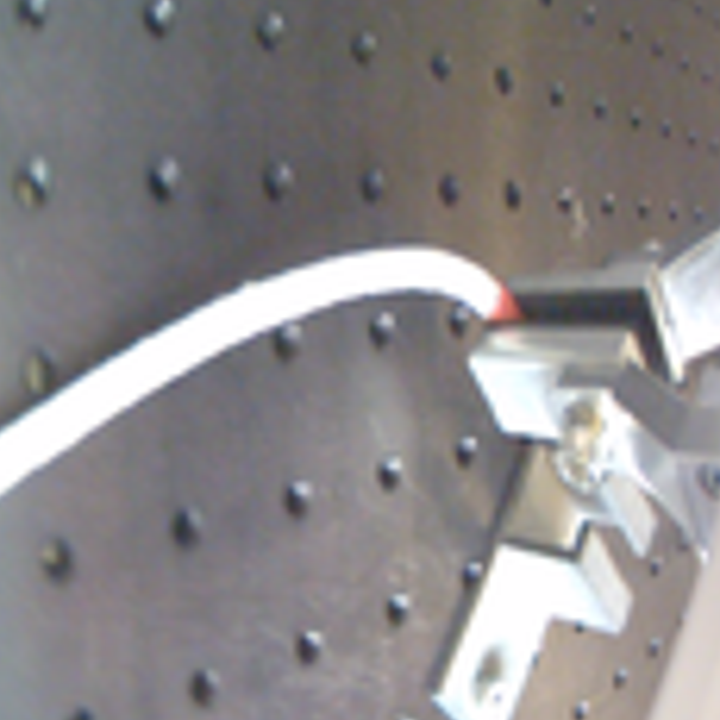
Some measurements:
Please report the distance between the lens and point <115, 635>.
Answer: 10.9 cm from the camera.
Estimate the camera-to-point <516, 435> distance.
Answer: Close to 17.2 cm.
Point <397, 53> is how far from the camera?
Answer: Maybe 15.0 cm.
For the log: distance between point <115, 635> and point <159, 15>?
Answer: Estimated: 8.7 cm.
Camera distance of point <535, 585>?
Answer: Approximately 16.7 cm.
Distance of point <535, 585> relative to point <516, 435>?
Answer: About 3.1 cm.
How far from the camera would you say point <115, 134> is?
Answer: About 11.1 cm from the camera.
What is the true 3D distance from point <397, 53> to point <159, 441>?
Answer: The distance is about 8.7 cm.
